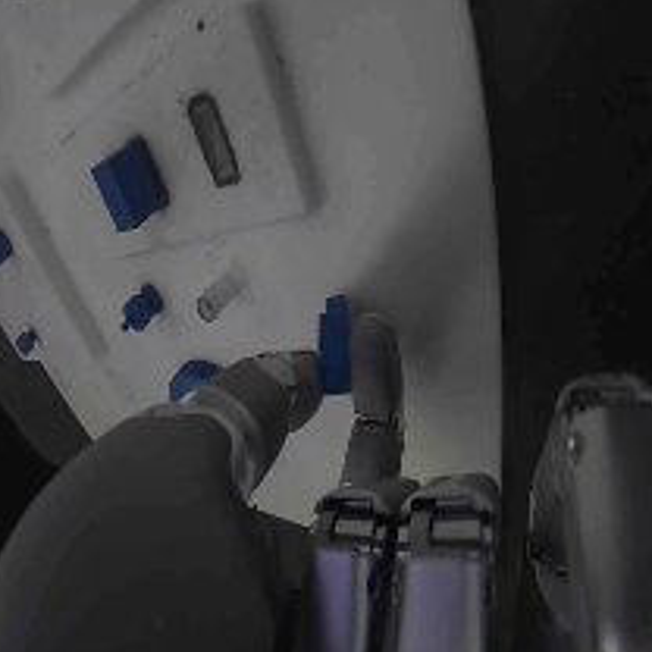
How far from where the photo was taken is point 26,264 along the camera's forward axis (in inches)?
8.66

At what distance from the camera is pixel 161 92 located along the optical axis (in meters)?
0.125

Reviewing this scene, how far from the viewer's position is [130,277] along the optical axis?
0.652 feet

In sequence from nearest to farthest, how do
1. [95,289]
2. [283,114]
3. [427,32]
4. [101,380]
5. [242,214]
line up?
[427,32] < [283,114] < [242,214] < [95,289] < [101,380]

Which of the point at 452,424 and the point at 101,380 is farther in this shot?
the point at 101,380

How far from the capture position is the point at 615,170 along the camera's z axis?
0.304 ft

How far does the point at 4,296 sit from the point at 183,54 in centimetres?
25.0

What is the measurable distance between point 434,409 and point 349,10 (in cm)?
10.6

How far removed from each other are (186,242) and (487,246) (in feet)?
0.374

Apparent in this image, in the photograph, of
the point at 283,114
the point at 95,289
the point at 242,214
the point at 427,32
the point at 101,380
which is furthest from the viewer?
the point at 101,380

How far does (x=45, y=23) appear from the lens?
12.8 centimetres

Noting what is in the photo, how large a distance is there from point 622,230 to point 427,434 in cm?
9.0

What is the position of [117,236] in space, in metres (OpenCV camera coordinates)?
(-0.090, -0.035, 0.175)

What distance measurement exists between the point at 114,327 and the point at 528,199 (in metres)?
0.218

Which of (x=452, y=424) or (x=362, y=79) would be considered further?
(x=452, y=424)

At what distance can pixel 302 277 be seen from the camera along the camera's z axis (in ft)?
0.494

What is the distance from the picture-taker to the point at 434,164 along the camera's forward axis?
0.110 meters

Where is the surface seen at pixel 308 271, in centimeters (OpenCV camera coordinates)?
(-0.6, -1.5, 14.8)

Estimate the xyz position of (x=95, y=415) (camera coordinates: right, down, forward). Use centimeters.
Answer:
(-19.8, 5.6, 33.0)

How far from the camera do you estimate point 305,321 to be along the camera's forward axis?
6.32 inches

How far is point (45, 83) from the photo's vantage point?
14.4 cm

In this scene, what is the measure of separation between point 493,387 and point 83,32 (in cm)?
16.9

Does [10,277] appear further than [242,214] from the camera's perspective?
Yes
